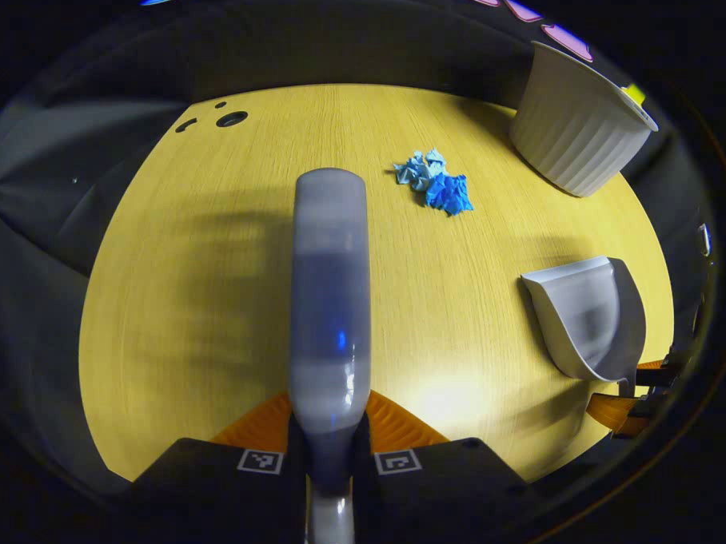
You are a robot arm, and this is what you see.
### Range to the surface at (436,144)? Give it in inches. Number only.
11.5

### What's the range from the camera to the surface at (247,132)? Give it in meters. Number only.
0.281

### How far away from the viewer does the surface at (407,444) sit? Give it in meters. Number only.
0.080

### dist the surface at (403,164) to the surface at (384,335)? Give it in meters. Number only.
0.210

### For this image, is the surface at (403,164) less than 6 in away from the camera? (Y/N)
N.

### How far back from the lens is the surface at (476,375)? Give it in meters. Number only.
0.184

